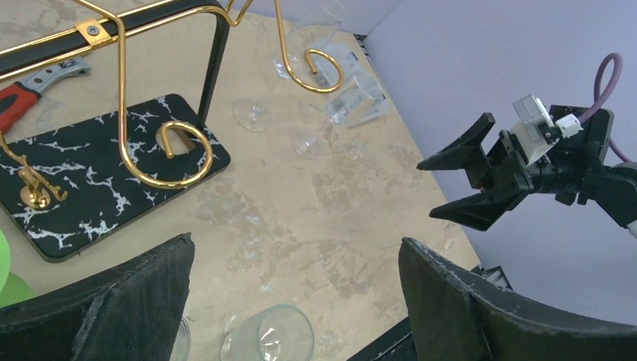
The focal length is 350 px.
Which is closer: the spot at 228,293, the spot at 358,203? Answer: the spot at 228,293
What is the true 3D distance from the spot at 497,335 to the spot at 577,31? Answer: 85.2 centimeters
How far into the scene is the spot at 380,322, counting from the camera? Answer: 57.6 centimeters
